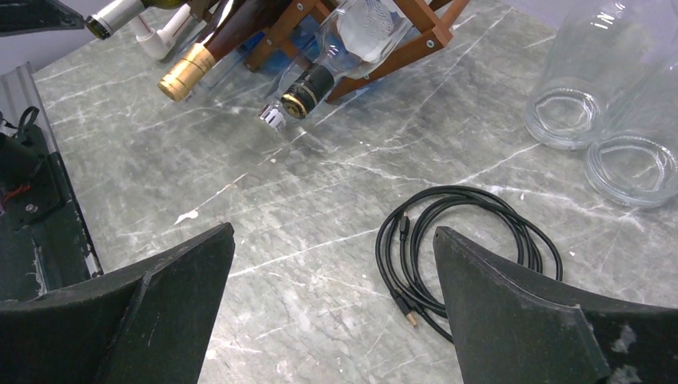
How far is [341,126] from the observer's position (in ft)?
1.594

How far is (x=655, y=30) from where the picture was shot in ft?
0.968

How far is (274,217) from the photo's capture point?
43.3 cm

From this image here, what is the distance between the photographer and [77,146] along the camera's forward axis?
550 mm

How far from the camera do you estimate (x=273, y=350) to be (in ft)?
1.173

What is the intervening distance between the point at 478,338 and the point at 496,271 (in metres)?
0.022

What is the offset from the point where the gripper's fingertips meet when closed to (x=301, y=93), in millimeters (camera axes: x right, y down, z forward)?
(-33, -106, 161)

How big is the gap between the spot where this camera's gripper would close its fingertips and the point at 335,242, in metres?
0.259

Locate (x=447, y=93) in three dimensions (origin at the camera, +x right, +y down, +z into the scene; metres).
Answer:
(0.143, -0.136, 0.486)

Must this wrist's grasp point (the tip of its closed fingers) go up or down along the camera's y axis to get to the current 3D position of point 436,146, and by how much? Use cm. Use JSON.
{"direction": "up", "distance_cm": 7.6}

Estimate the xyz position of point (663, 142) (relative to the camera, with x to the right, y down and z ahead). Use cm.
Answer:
(35.1, -5.3, 37.9)

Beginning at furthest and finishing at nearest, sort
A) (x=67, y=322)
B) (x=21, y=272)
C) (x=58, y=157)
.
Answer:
(x=58, y=157) > (x=21, y=272) > (x=67, y=322)

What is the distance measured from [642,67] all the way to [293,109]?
321 millimetres

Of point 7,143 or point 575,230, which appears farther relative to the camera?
point 7,143

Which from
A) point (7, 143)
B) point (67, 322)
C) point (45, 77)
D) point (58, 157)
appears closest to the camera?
point (67, 322)

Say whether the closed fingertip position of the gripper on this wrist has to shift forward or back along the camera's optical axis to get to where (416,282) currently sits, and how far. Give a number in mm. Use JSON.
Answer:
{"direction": "forward", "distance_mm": 212}

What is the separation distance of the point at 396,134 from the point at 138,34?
18.06 inches

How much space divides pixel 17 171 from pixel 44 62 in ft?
1.070

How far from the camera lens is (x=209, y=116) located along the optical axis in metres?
0.535

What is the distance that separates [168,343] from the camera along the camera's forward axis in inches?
3.76

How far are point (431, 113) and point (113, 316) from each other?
45.4 centimetres

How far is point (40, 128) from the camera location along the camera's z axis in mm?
578

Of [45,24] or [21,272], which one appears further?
[21,272]

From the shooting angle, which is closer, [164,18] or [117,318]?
[117,318]

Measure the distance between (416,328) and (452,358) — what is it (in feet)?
0.137

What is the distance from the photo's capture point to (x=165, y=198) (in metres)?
0.473

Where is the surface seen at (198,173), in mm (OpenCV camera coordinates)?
(-205, -24, 484)
